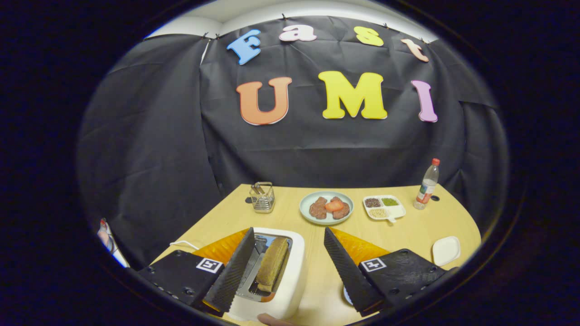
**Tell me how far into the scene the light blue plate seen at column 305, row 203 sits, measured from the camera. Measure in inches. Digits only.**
21.5

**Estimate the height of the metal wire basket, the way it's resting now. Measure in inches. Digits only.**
5.4

